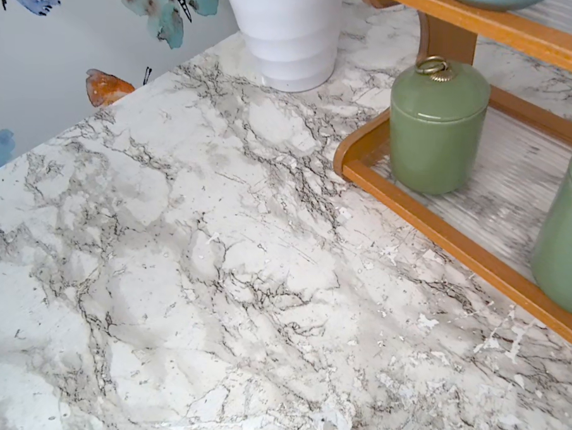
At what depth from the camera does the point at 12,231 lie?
0.45 metres

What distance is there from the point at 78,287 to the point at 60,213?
100 millimetres

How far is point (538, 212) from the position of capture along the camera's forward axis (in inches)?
13.49

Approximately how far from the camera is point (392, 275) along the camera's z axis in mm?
335

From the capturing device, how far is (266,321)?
1.082 feet

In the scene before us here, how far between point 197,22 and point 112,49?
13.2 centimetres

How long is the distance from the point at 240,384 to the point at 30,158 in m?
0.38

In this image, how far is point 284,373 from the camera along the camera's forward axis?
0.979ft

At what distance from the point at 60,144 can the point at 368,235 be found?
0.38m

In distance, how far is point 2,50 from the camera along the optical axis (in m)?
0.55

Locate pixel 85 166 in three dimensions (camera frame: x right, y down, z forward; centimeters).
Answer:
(-21.4, -4.6, 49.9)

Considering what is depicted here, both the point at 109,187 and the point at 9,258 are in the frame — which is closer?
the point at 9,258

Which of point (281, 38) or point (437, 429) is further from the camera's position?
point (281, 38)

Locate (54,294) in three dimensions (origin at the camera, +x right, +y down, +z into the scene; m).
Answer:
(-0.198, 0.067, 0.386)

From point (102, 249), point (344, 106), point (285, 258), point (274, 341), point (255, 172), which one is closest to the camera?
point (274, 341)

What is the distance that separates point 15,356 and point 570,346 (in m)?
0.42

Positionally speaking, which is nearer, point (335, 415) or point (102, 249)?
point (335, 415)

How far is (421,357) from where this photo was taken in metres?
0.28

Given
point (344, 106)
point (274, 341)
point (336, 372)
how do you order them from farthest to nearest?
point (344, 106) → point (274, 341) → point (336, 372)

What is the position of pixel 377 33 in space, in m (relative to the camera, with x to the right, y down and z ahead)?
(0.124, -0.218, 0.579)

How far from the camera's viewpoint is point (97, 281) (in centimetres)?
38.7

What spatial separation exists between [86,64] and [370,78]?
0.37m

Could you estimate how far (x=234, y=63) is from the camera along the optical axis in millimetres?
590
